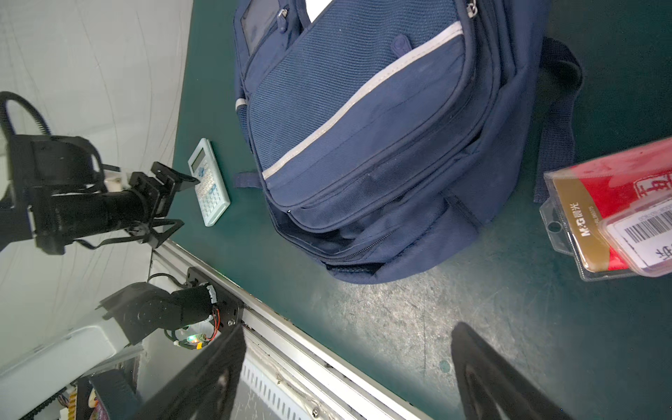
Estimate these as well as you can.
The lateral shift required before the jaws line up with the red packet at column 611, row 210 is 20.7 cm to the right.
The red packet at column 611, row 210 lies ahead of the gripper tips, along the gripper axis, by 9.5 cm.
